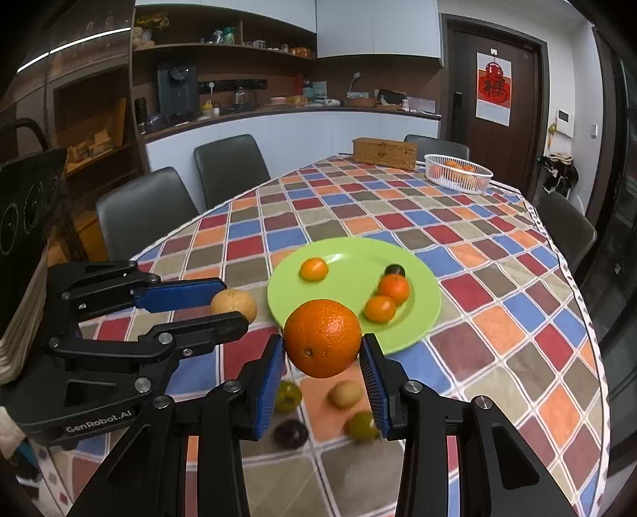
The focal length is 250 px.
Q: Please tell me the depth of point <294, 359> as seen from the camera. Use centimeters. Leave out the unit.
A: 11.1
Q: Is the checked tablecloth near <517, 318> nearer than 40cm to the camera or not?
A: yes
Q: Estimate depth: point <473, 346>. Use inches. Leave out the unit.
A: 9.5
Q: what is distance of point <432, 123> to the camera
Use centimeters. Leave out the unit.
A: 146.3
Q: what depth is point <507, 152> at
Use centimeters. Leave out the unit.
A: 154.8
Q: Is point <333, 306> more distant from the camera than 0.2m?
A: no
